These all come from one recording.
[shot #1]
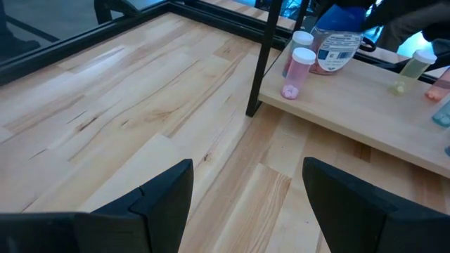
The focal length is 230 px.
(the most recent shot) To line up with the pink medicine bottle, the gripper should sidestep right.
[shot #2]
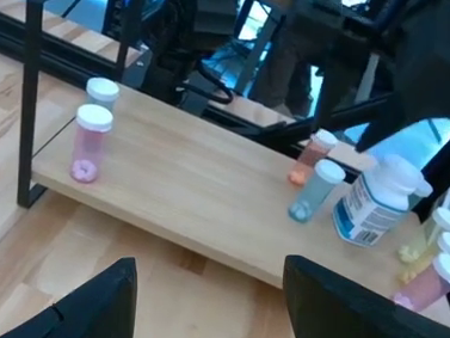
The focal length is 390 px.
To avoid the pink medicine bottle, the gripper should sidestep right.
